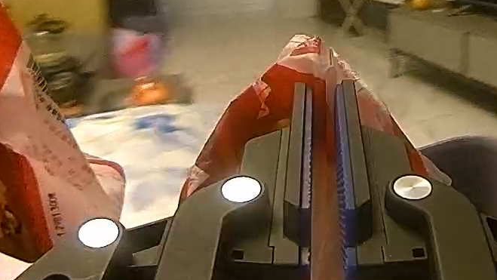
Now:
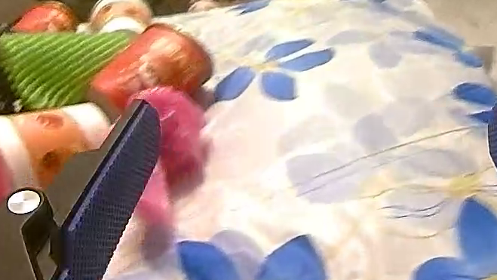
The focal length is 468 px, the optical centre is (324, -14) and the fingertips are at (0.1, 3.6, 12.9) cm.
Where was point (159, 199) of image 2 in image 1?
out of view
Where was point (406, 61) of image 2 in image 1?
[158, 206]
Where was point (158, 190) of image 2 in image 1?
out of view
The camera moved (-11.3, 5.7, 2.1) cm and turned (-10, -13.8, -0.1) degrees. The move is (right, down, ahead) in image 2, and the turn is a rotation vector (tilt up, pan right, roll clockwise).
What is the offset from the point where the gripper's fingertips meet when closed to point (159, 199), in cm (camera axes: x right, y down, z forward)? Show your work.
Match in image 1: out of view, so can't triangulate
Depth by eye ≈ 22.6 cm
Right of the camera ≈ -9.0 cm
Down from the camera ≈ 11.7 cm
From the fingertips = (right, down, depth) - fingertips = (-9.0, 11.7, 22.6) - (0.1, 3.6, 12.9) = (-9.1, 8.1, 9.7) cm
If I closed now, would that point be between the fingertips? no
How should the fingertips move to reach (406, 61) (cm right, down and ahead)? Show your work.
Match in image 1: (158, 206)
Lens distortion: too large to triangulate
Depth by eye ≈ 37.1 cm
Right of the camera ≈ 6.7 cm
Down from the camera ≈ 6.1 cm
From the fingertips = (right, down, depth) - fingertips = (6.7, 6.1, 37.1) - (0.1, 3.6, 12.9) = (6.6, 2.5, 24.2) cm
If I closed now, would that point be between the fingertips? no
